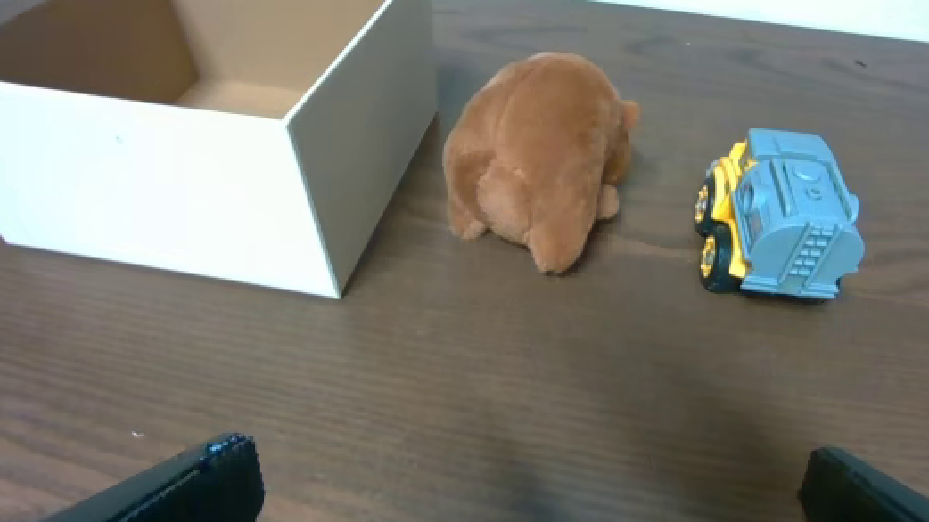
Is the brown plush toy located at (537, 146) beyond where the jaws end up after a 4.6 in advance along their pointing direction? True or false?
True.
